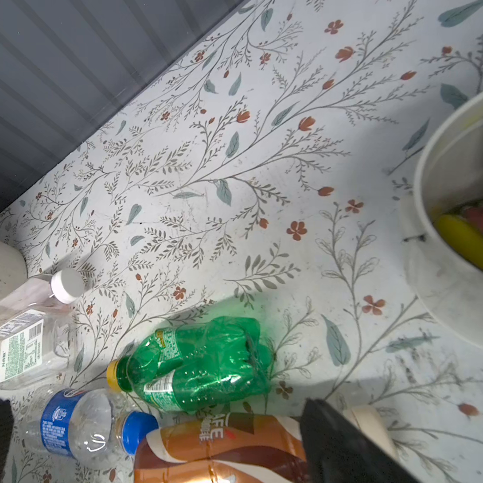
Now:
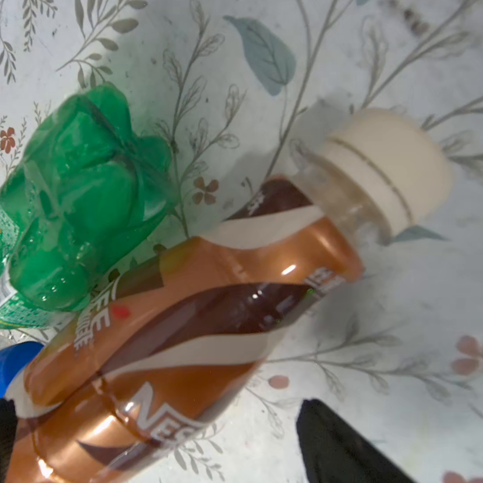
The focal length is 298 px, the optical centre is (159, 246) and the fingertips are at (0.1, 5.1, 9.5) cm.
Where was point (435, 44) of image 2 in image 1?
[417, 391]
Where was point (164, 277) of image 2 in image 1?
[255, 429]
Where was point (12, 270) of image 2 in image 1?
[174, 378]
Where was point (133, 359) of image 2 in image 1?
[229, 460]
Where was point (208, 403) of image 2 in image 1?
out of view
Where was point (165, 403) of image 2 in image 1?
out of view
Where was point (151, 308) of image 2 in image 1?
[245, 441]
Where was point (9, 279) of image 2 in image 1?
[171, 382]
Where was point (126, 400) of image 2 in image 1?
[220, 478]
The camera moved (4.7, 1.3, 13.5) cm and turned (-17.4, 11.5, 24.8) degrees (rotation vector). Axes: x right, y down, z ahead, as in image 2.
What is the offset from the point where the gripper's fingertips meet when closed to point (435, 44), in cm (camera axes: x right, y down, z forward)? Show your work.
Same point in image 1: (417, 391)
Lens distortion: small, but non-square pixels can throw off triangulation
Depth ≈ 8.9 cm
Right of the camera ≈ 8.3 cm
Down from the camera ≈ -5.6 cm
Offset = (right, down, depth) - fingertips = (8.3, -5.6, 8.9) - (0.1, 5.1, 9.5) = (8.2, -10.7, -0.6) cm
Between the fingers? no
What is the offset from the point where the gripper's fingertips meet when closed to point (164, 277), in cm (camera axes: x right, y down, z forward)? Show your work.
Same point in image 1: (255, 429)
Lens distortion: small, but non-square pixels can throw off triangulation
Depth ≈ 9.1 cm
Right of the camera = (x - centre x) × depth / focal length = (164 - 159) × 9.1 / 298 = 0.2 cm
Down from the camera = (y - centre y) × depth / focal length = (277 - 246) × 9.1 / 298 = 0.9 cm
Offset = (right, down, depth) - fingertips = (0.2, 0.9, 9.1) - (0.1, 5.1, 9.5) = (0.1, -4.2, -0.4) cm
Between the fingers? no
